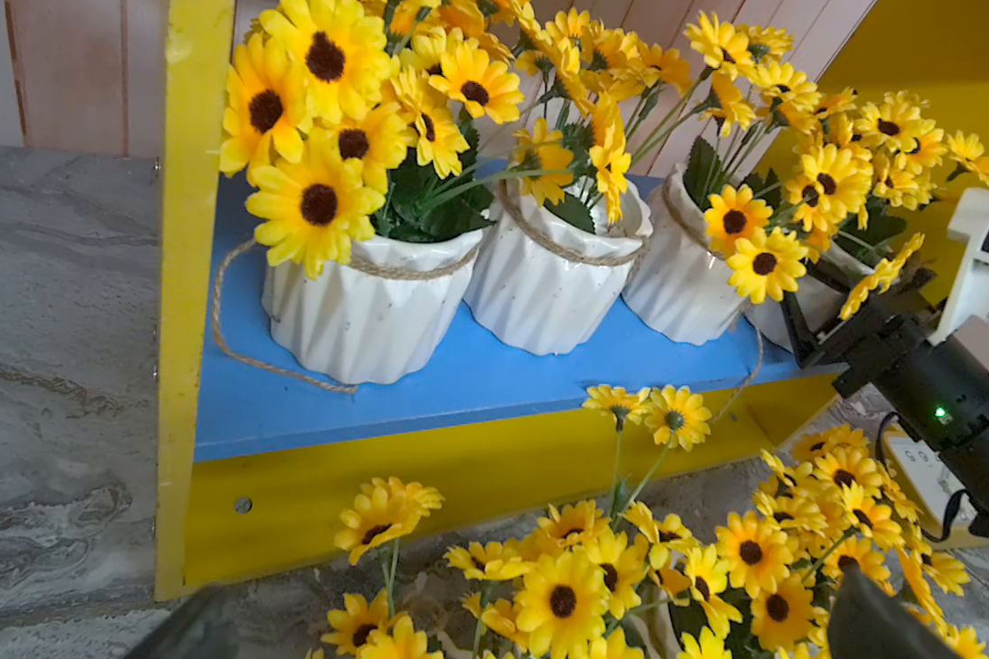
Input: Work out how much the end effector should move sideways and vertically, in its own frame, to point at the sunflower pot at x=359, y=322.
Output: Left: 71 mm and down: 44 mm
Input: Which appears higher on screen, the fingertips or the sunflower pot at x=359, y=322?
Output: The sunflower pot at x=359, y=322
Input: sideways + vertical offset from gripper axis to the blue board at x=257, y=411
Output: Left: 114 mm and down: 76 mm
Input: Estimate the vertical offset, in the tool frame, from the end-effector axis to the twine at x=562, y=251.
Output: Down: 39 mm
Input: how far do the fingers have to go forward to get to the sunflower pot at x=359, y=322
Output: 148 mm
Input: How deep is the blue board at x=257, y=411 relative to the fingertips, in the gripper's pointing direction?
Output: 134 mm
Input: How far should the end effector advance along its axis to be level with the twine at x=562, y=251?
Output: 200 mm
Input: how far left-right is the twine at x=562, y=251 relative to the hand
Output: Right: 14 mm
